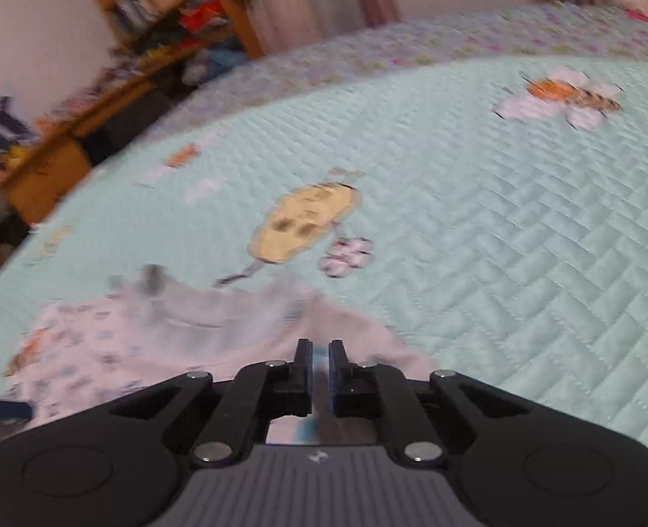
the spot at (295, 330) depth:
175 mm
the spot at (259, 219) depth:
302 mm
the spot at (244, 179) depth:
382 mm
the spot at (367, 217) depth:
250 mm
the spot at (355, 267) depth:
217 mm
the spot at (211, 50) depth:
1823 mm
